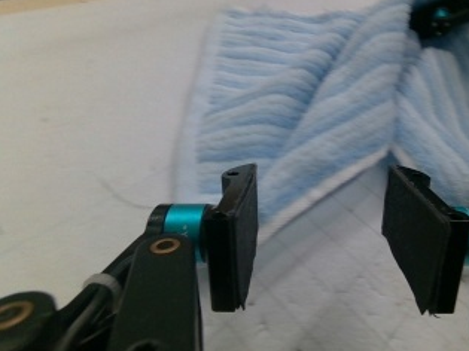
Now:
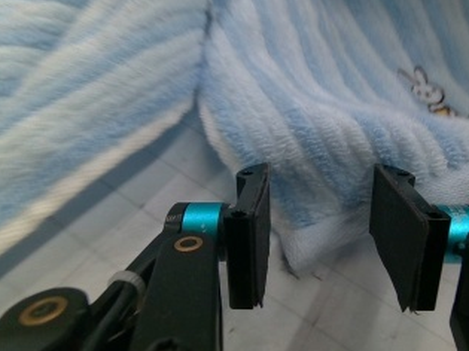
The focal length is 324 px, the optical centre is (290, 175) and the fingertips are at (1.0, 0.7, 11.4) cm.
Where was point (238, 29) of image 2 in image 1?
[418, 98]
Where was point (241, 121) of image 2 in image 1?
[436, 161]
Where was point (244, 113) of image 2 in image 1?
[437, 157]
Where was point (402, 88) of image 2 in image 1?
out of view
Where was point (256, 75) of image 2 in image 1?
[439, 132]
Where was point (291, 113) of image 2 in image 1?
out of view
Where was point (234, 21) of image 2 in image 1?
[413, 93]
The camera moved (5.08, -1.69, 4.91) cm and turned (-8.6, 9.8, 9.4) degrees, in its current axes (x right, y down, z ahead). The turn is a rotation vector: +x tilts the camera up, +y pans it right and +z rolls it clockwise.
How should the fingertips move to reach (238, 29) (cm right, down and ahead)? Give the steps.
Match in image 1: (418, 98)
Lens distortion: small
Without the rotation = (418, 98) rotated by (8.6, -9.8, -9.4) degrees = (344, 34)
Parallax in x = 344 - 238 = 106 px
Pixels from centre = 344 - 290 = 54 px
Depth = (focal length · move right - pixels from centre · move ahead) / parallax = (324 · 5.08 - 54 · 4.91) / 106 = (1645.92 - 265.14) / 106 = 1380.78 / 106 = 13.0 cm
Right of the camera = (x - centre x) · depth / focal length = (238 - 290) · 13.0 / 324 = -2.1 cm
Down from the camera = (y - centre y) · depth / focal length = (29 - 175) · 13.0 / 324 = -5.9 cm
From the fingertips = (right, down, depth) - fingertips = (-2.1, -5.9, 13.0) - (1.0, 0.7, 11.4) = (-3.1, -6.6, 1.6) cm
Is that point where the fingertips would close? no
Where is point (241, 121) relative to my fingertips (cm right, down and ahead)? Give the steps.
Match in image 1: (436, 161)
Lens distortion: small
Without the rotation = (436, 161) rotated by (8.6, -9.8, -9.4) degrees = (368, 95)
Parallax in x = 368 - 241 = 127 px
Pixels from centre = 368 - 290 = 78 px
Depth = (focal length · move right - pixels from centre · move ahead) / parallax = (324 · 5.08 - 78 · 4.91) / 127 = (1645.92 - 382.98) / 127 = 1262.94 / 127 = 9.9 cm
Right of the camera = (x - centre x) · depth / focal length = (241 - 290) · 9.9 / 324 = -1.5 cm
Down from the camera = (y - centre y) · depth / focal length = (121 - 175) · 9.9 / 324 = -1.7 cm
From the fingertips = (right, down, depth) - fingertips = (-1.5, -1.7, 9.9) - (1.0, 0.7, 11.4) = (-2.5, -2.4, -1.5) cm
Is that point where the fingertips would close? no
